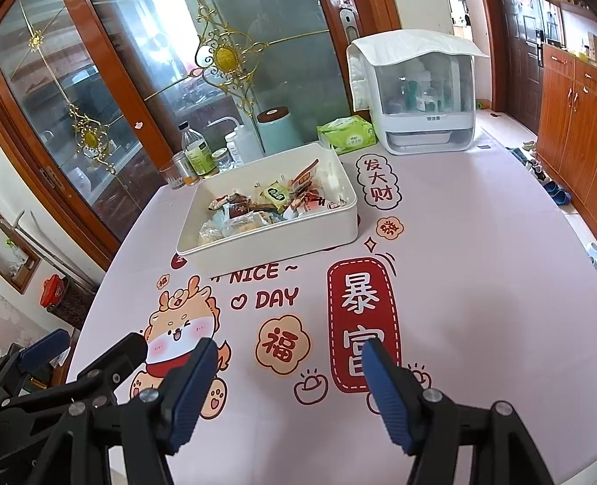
Between the spot at 248,440 and the spot at 455,225, the object deeper in the scene is the spot at 455,225.
The z-distance from the camera to the spot at 467,362 is 26 cm.
The spot at 144,82 lies at roughly 63 cm from the camera.
